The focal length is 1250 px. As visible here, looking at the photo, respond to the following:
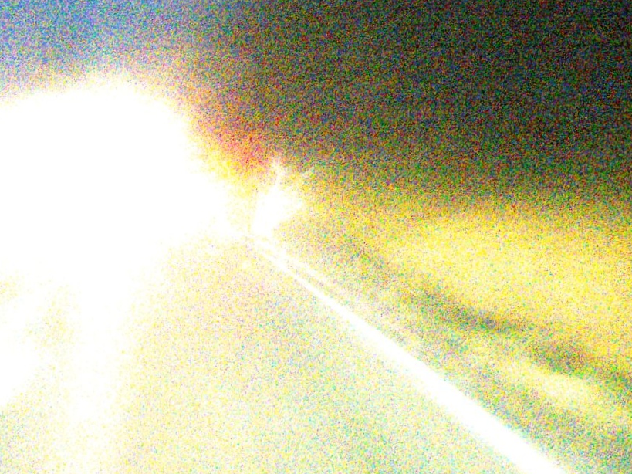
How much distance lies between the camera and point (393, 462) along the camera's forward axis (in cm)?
689

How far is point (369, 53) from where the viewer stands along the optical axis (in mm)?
42904

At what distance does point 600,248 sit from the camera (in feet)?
44.7

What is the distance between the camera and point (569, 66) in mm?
22293

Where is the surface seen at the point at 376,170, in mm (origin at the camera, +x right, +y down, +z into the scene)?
(1852, -1942, 38258)

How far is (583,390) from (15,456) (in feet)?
11.9

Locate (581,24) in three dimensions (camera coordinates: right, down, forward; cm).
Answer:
(431, -331, 2063)

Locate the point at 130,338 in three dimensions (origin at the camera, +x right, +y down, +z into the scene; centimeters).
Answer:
(-171, 89, 1140)

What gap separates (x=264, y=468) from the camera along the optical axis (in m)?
6.87

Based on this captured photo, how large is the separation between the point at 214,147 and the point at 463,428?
17.8m

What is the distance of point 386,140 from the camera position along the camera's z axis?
39.1 meters

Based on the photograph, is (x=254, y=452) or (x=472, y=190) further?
(x=472, y=190)

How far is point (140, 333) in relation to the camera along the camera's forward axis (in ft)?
37.9

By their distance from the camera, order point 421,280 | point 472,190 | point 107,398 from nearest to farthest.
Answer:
point 107,398, point 421,280, point 472,190

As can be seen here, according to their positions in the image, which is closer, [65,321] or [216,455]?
[216,455]

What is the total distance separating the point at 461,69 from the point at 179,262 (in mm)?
8496

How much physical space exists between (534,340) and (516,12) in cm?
1475

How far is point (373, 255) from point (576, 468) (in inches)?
590

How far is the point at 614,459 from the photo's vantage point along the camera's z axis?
7043 millimetres

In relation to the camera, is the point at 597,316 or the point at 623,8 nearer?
the point at 597,316

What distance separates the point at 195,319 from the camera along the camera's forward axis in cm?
1302

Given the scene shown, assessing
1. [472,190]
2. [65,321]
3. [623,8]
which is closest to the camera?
[65,321]

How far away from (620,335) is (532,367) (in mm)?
2013
